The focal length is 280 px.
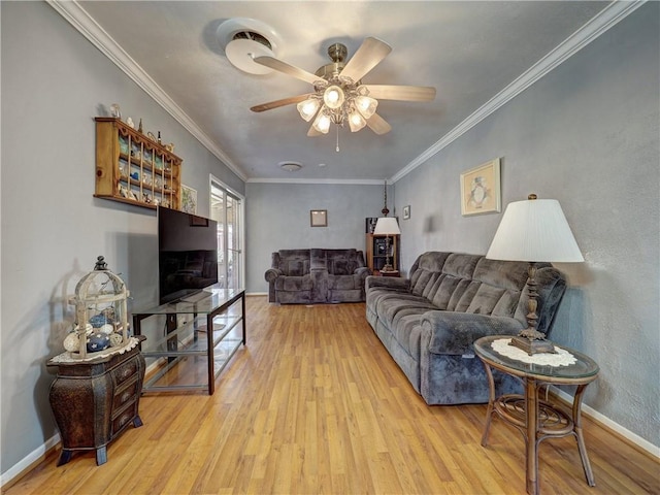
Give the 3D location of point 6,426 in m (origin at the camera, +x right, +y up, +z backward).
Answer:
(-1.49, -0.82, -1.30)

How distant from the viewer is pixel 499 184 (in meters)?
2.72

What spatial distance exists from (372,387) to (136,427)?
1.60 metres

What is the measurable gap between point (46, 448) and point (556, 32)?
3.84 metres

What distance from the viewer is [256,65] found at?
1992 mm

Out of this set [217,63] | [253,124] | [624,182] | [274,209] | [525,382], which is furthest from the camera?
[274,209]

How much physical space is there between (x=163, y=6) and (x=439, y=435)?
9.67 feet

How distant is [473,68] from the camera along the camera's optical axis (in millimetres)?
2186

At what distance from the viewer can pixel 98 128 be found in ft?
6.07

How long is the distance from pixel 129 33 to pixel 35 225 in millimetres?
1336

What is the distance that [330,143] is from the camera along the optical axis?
3908mm

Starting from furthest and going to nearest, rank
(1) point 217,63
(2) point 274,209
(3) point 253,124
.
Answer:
(2) point 274,209 > (3) point 253,124 > (1) point 217,63

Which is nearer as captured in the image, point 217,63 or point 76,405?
point 76,405

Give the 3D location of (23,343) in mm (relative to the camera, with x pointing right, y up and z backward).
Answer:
(-1496, -470, -1379)

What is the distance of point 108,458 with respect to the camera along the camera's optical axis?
1.50 meters

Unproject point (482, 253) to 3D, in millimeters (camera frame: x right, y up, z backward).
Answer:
(1620, -60, -3012)

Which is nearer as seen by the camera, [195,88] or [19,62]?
[19,62]

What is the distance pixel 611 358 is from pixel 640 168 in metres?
1.10

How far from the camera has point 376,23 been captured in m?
1.71

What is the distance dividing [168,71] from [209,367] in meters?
2.31

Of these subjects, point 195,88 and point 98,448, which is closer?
point 98,448

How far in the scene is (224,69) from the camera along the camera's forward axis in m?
2.17

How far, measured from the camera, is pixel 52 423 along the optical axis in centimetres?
154
